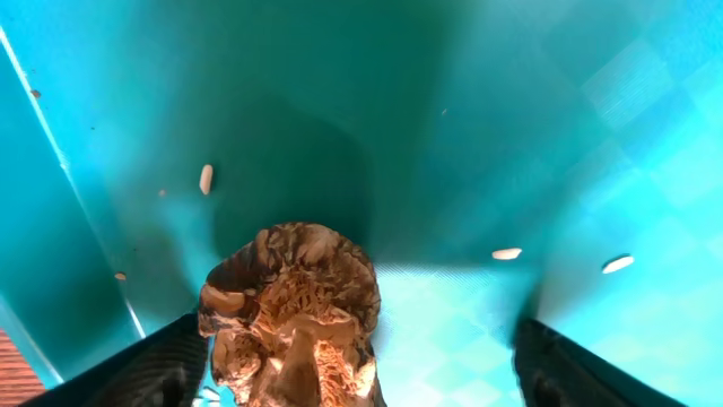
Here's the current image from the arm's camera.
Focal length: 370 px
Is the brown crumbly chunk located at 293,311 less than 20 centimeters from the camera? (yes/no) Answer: Yes
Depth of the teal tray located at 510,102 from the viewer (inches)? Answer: Roughly 2.6 inches.
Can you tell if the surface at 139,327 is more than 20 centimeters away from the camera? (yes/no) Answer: No
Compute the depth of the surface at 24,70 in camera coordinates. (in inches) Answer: 2.6 inches or so.
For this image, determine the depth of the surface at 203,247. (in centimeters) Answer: Its depth is about 8.4 centimeters.
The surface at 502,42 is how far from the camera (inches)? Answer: Depth: 2.5 inches.
